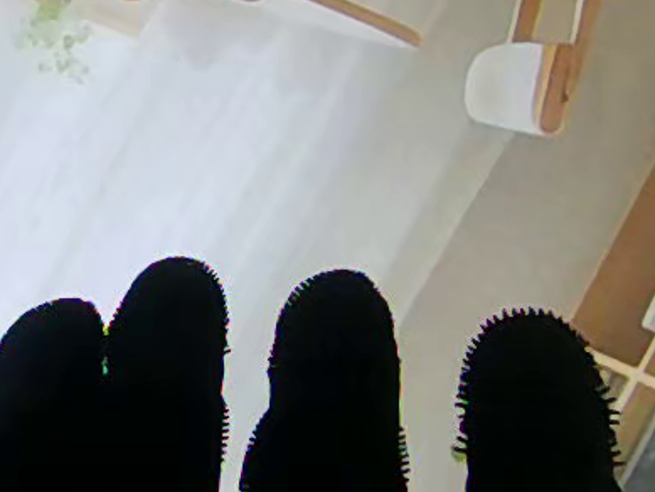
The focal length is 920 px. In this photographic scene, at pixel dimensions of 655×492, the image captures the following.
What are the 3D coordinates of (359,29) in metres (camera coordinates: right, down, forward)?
(0.016, -0.122, 0.527)

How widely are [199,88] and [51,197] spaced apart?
0.371 feet

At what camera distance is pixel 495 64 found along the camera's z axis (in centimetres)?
50.7

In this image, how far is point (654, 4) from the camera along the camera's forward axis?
498 millimetres

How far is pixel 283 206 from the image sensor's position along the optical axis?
511 millimetres

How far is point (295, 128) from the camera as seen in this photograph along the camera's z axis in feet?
1.707

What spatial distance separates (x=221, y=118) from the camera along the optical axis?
0.532m

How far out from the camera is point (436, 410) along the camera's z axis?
47.1cm

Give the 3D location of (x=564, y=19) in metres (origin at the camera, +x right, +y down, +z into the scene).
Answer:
(0.117, -0.117, 0.505)

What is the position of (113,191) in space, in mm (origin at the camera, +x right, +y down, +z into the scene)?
(-128, -33, 537)

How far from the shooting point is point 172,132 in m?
0.538

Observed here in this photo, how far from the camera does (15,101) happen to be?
56.9 cm

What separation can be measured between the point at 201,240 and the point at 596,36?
227mm

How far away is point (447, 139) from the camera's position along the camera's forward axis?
19.78 inches
